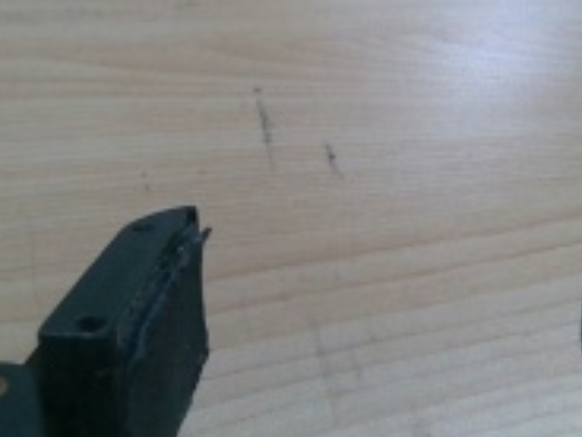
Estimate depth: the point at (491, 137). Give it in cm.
I'd say 25.8 cm.
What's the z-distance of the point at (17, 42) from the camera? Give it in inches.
Somewhere near 10.6 in.
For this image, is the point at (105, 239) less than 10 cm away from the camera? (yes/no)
no
